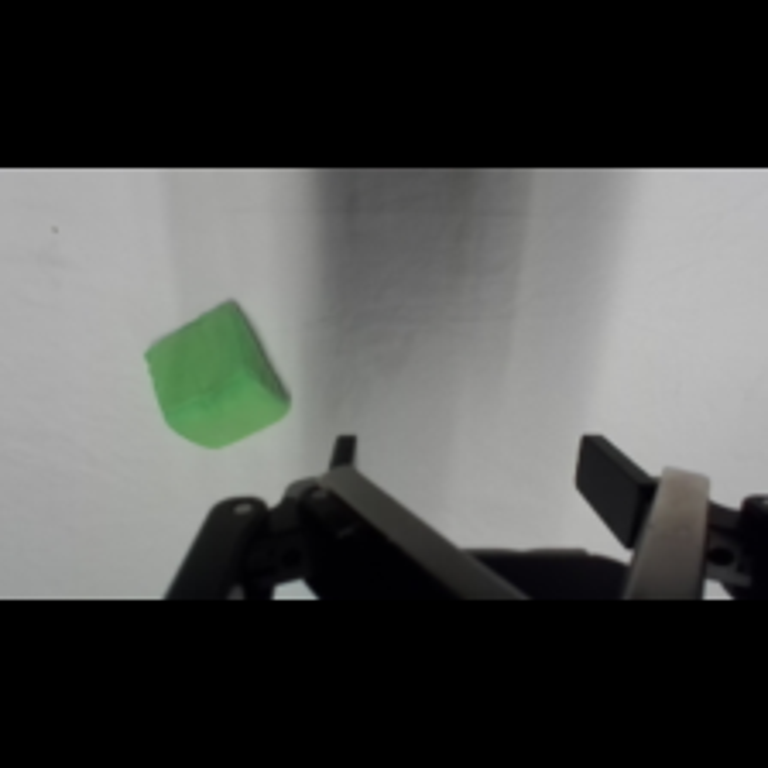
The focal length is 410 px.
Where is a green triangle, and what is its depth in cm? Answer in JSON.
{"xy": [214, 375], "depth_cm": 28.9}
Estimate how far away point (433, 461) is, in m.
0.383
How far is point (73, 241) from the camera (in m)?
0.300
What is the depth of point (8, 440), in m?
0.343
